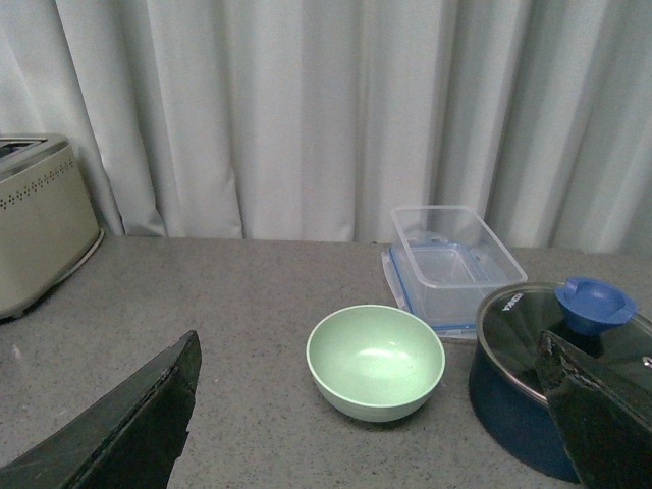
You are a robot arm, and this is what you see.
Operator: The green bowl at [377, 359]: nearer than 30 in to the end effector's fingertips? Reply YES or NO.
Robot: YES
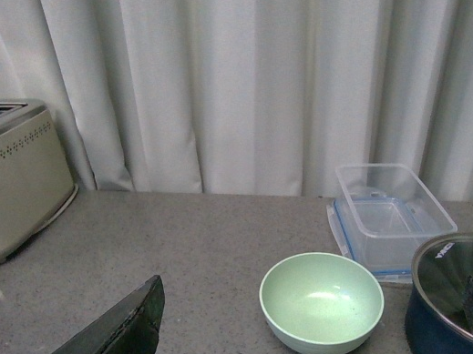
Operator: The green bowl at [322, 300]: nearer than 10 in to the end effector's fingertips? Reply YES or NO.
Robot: NO
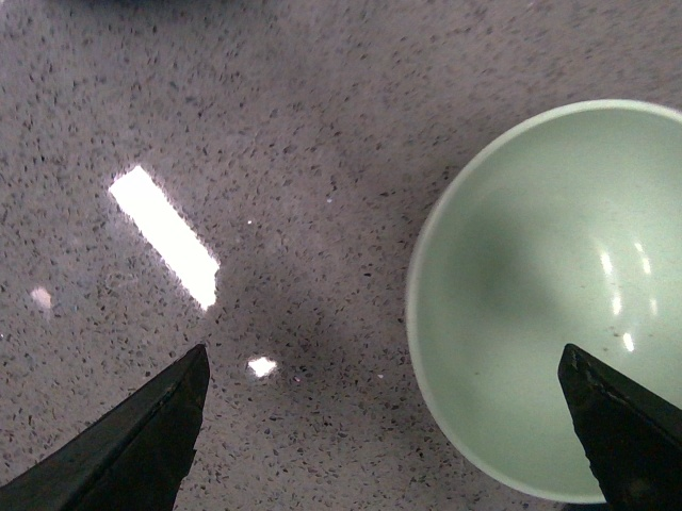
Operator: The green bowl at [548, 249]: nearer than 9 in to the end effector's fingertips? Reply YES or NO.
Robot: YES
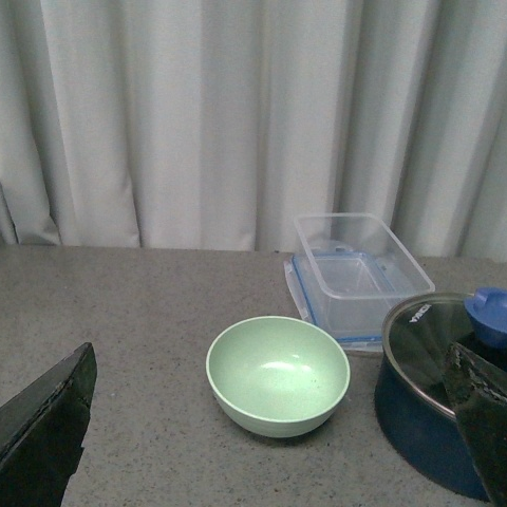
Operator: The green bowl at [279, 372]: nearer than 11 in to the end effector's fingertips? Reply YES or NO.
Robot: NO
